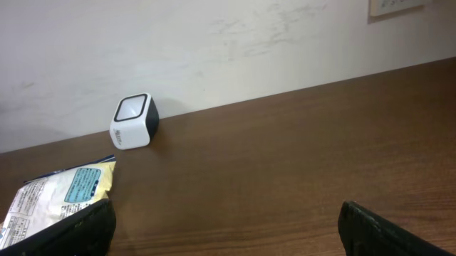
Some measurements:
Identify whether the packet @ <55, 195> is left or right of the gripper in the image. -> Looks like left.
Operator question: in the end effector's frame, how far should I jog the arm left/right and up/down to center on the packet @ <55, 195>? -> It's 0.248 metres to the left and 0.157 metres down in the gripper's frame.
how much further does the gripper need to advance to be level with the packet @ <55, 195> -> About 0.187 metres along the axis.
